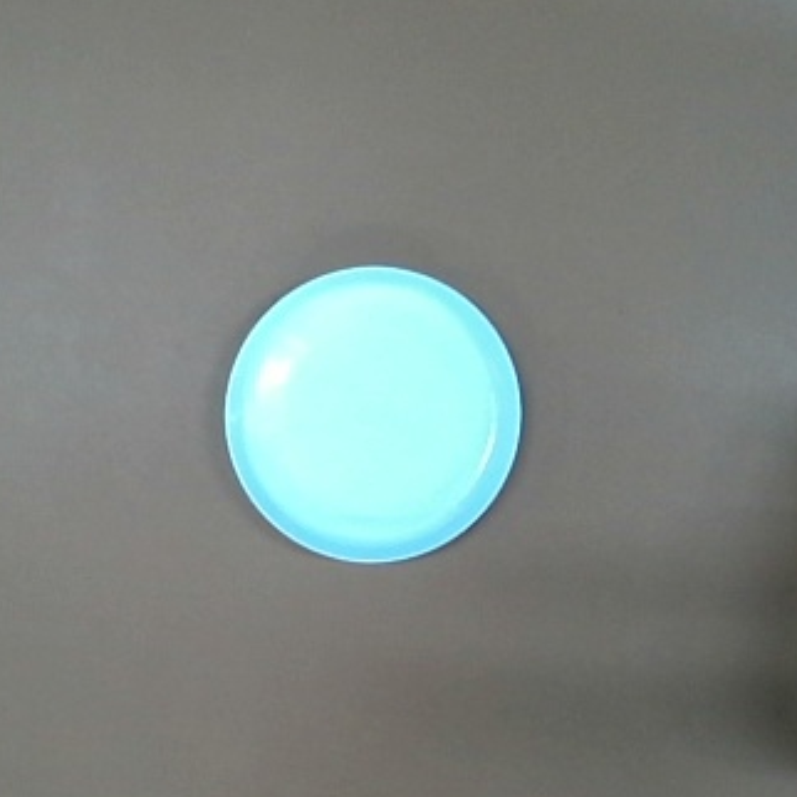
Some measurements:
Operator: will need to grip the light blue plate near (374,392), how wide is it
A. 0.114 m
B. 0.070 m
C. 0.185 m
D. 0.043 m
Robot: C
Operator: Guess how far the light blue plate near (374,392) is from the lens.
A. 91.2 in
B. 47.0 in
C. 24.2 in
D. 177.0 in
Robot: C
